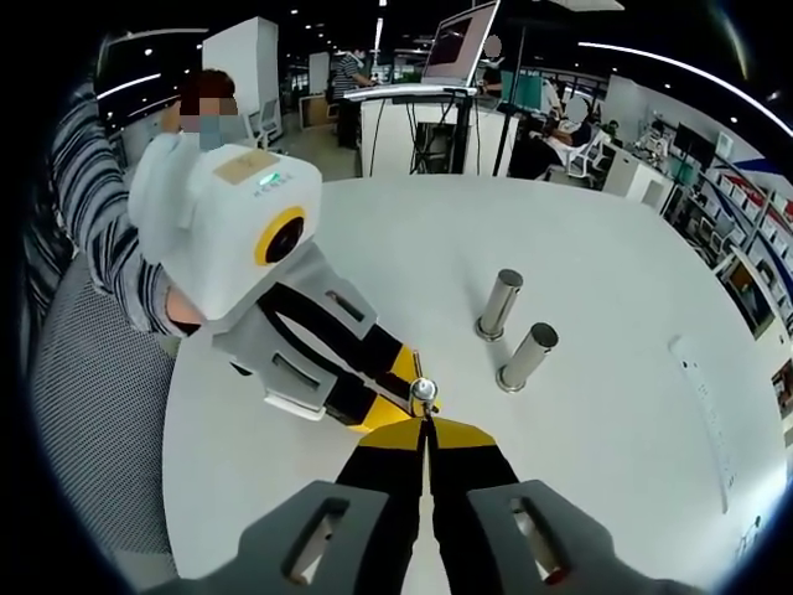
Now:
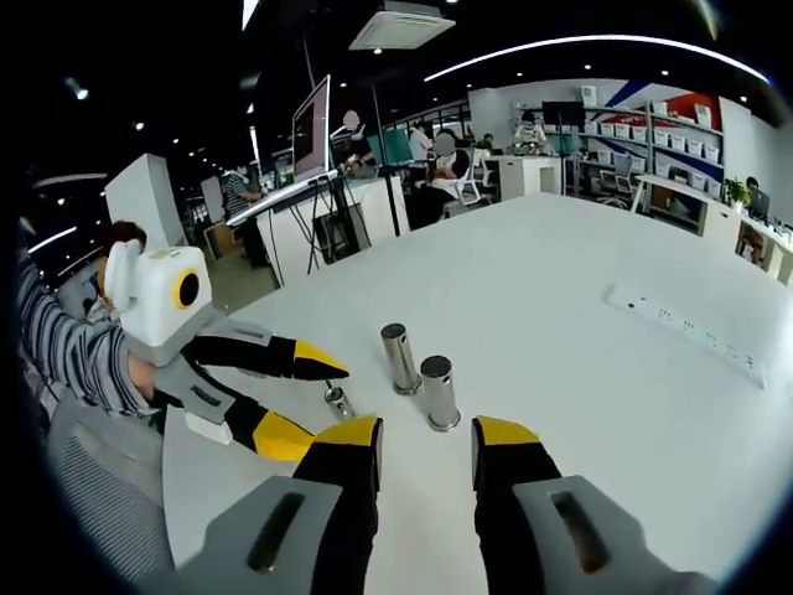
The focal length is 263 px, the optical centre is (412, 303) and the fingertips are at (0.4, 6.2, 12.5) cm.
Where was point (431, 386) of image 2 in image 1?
[528, 350]
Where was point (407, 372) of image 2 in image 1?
[498, 318]
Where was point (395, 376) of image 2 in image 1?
[484, 316]
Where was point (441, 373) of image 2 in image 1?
[547, 344]
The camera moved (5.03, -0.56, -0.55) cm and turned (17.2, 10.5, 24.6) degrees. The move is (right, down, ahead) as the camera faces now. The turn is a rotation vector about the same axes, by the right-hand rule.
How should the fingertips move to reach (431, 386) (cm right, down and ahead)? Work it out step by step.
Match in image 1: (528, 350)
Lens distortion: too large to triangulate
Depth by eye ~ 16.0 cm
Right of the camera ~ 1.2 cm
Down from the camera ~ 5.3 cm
From the fingertips = (right, down, depth) - fingertips = (1.2, 5.3, 16.0) - (0.4, 6.2, 12.5) = (0.8, -0.9, 3.5) cm
Between the fingers? no
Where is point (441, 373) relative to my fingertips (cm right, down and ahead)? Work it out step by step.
Match in image 1: (547, 344)
Lens distortion: too large to triangulate
Depth by eye ~ 15.5 cm
Right of the camera ~ 1.8 cm
Down from the camera ~ 4.3 cm
From the fingertips = (right, down, depth) - fingertips = (1.8, 4.3, 15.5) - (0.4, 6.2, 12.5) = (1.4, -1.9, 3.0) cm
Between the fingers? no
